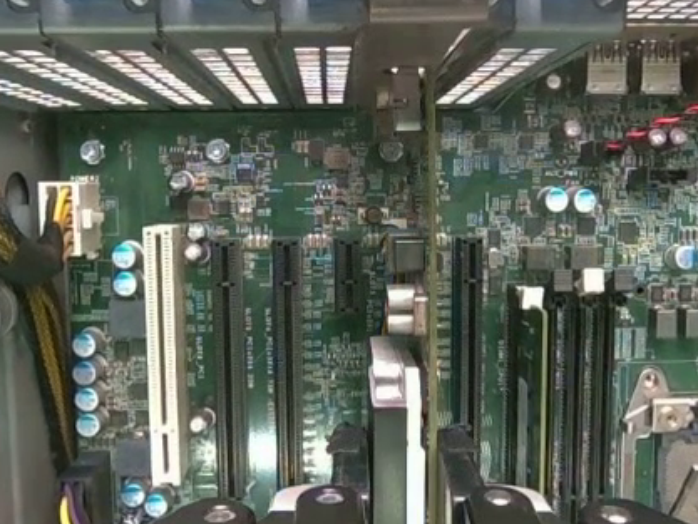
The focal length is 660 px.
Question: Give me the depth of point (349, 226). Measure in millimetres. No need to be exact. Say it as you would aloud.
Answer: Two hundred twenty-six millimetres

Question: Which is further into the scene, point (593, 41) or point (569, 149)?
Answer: Point (569, 149)

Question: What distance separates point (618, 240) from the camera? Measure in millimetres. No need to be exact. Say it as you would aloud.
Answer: Two hundred twenty-nine millimetres

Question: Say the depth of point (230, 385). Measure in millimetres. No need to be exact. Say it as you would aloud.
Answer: Two hundred twenty-nine millimetres

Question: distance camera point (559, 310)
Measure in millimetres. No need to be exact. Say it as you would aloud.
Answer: Two hundred twenty-six millimetres

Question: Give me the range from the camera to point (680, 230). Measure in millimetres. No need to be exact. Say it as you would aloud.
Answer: Two hundred twenty-nine millimetres

